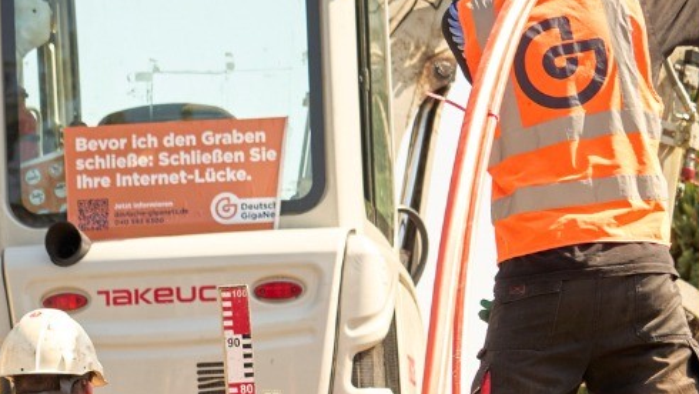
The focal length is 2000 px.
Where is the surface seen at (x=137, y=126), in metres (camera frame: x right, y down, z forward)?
(-0.75, -0.25, 7.03)

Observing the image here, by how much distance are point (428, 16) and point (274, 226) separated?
192 cm

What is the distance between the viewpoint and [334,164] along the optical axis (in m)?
7.09

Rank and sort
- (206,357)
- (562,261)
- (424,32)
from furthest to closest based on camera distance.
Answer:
1. (424,32)
2. (206,357)
3. (562,261)

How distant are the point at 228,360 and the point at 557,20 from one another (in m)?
2.10

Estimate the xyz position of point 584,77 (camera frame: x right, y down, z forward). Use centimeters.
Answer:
(61, -31, 525)

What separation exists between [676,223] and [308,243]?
12.2 ft

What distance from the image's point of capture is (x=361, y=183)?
7.23 meters

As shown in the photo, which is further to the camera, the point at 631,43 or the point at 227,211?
the point at 227,211

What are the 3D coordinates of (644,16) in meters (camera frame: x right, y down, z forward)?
(0.79, -0.49, 5.49)

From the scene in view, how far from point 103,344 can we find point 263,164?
0.85m

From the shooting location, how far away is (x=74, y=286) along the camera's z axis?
6.92 metres

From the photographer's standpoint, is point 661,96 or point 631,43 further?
point 661,96

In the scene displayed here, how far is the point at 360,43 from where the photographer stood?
7.38 metres

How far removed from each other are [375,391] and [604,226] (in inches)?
80.0

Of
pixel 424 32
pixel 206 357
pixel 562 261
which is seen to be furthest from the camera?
pixel 424 32

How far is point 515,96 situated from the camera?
531 cm

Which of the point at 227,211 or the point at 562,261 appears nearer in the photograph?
the point at 562,261

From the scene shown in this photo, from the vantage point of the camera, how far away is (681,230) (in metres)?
10.2

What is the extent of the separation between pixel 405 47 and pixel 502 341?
3.57m

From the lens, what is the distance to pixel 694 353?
524 cm

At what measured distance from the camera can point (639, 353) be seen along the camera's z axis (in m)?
5.18

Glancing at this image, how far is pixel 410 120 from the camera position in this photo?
861 centimetres
